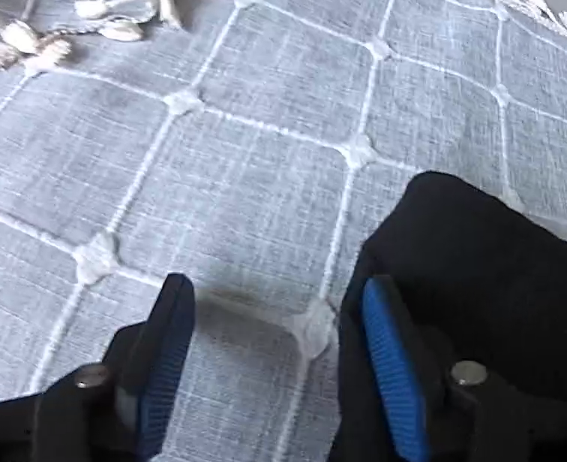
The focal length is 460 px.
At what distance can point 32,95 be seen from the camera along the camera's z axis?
0.505ft

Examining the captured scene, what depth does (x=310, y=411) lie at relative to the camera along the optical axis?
12.4 centimetres

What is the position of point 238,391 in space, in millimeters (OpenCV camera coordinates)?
(-12, 44, 123)

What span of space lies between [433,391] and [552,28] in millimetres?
272

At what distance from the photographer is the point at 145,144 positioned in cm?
15.5

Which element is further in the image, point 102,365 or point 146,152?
point 146,152

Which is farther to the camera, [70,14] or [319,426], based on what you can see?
[70,14]

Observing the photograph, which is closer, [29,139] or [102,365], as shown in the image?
[102,365]

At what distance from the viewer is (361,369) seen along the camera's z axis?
110 millimetres

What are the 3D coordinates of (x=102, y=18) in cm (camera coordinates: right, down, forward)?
(-8.0, -9.2, 17.8)

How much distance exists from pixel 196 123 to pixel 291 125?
0.036 meters

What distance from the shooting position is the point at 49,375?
113 millimetres

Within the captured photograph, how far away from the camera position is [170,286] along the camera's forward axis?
11.3 cm

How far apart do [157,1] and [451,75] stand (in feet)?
0.464

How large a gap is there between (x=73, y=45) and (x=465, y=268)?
0.173 meters

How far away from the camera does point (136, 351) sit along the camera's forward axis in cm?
8.7

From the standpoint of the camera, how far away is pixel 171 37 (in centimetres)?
18.1
